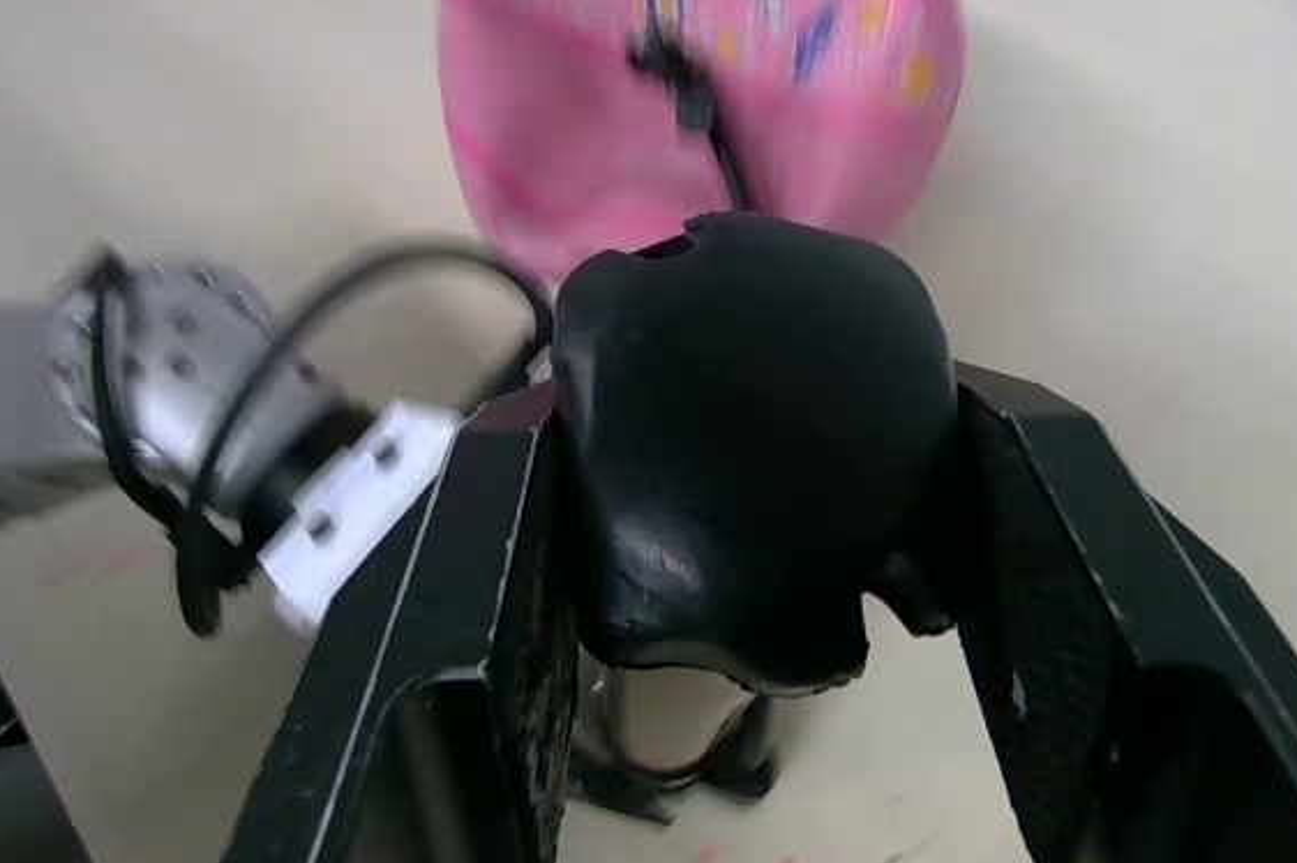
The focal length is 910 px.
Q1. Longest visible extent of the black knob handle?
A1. 4.6 centimeters

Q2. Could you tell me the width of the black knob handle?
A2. 3.2 centimeters

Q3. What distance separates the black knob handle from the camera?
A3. 7.4 centimeters

